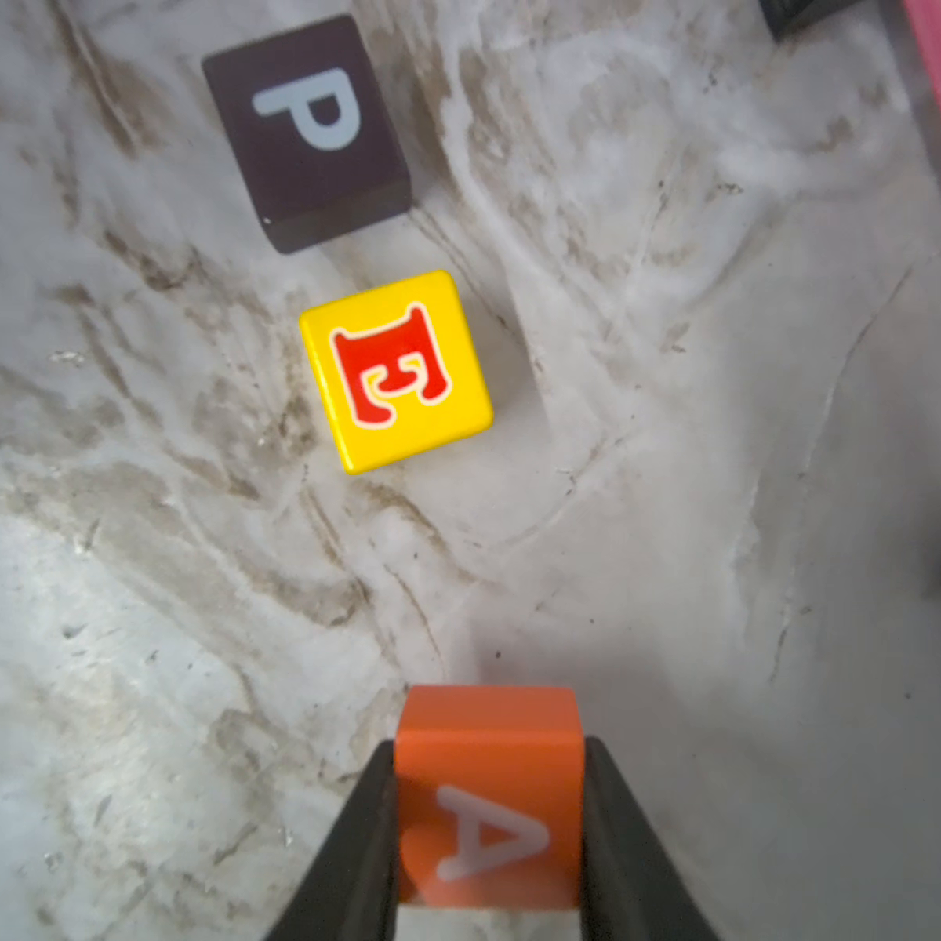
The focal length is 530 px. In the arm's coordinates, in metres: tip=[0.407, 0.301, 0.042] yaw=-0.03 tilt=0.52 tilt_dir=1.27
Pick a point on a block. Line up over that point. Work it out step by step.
Block: pixel (294, 89)
Spot straight below the gripper: (494, 769)
Offset right in the picture: about -0.037 m
Offset up in the picture: about 0.115 m
Picture right, in the arm's axes = (cos(yaw), sin(yaw)) = (cos(-0.03), sin(-0.03)) = (1.000, -0.030)
Picture up, in the arm's axes = (-sin(yaw), cos(yaw)) = (0.030, 1.000)
Move = offset right * picture right + offset up * picture up = -0.037 * (1.000, -0.030) + 0.115 * (0.030, 1.000) = (-0.034, 0.116) m
Goal = tip + move = (0.407, 0.301) + (-0.034, 0.116) = (0.373, 0.417) m
Length of the move = sqrt((-0.034)^2 + 0.116^2) = 0.121 m
Lined up already (within 0.02 m)? 0.121 >= 0.02, so no
